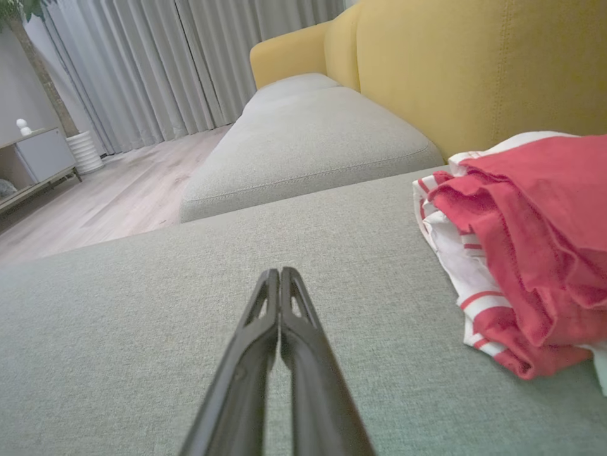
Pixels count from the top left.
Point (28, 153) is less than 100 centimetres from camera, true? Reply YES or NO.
NO
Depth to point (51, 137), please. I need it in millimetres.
2405 millimetres
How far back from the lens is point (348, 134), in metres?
0.683 metres
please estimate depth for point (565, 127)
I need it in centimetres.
49.9 centimetres
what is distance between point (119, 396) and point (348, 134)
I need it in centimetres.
62.4 centimetres
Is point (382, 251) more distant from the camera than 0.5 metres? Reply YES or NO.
NO
